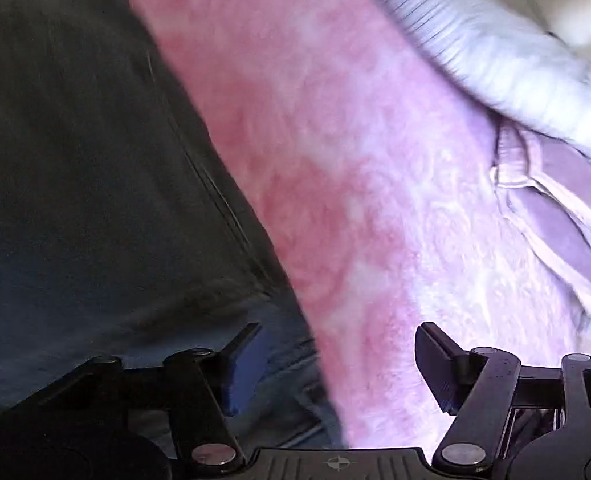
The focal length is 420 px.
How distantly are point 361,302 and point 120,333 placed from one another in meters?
0.173

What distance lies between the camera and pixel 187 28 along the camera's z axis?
257mm

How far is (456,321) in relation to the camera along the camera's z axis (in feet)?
1.223

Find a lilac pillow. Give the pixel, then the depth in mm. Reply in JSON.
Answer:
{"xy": [567, 211], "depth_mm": 581}

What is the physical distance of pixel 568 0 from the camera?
120.0cm

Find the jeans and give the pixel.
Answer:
(26, 131)

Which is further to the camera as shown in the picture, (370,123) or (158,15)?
(370,123)

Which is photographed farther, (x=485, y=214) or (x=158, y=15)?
(x=485, y=214)

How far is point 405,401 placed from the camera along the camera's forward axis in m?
0.277

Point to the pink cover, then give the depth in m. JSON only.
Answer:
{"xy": [339, 177], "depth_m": 0.321}

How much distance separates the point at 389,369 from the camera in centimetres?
27.9

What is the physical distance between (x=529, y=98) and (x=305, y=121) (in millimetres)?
463

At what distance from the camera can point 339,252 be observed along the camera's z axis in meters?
0.289

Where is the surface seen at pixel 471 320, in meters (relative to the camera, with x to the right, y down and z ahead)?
(0.177, 0.084, 0.398)

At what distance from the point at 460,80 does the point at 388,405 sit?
54.1 centimetres

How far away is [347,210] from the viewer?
0.313 metres

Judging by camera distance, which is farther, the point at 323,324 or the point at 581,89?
the point at 581,89

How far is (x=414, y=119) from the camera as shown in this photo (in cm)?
47.5

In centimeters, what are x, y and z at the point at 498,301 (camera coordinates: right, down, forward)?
(24.8, 8.0, 47.2)

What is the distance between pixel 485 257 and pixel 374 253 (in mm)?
242
